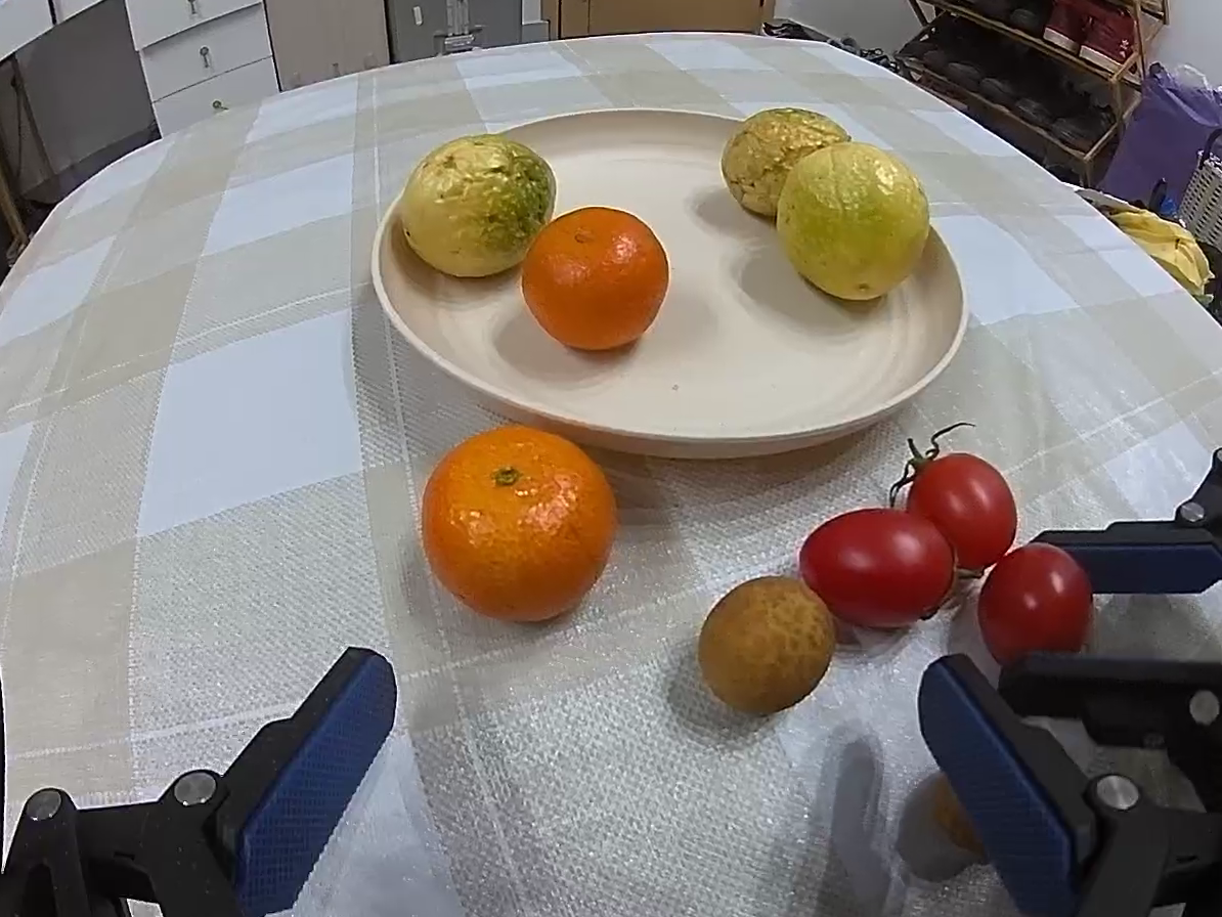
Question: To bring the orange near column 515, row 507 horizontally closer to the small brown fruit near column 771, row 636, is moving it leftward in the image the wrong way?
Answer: yes

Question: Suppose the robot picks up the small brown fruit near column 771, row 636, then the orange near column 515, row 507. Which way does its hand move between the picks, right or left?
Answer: left

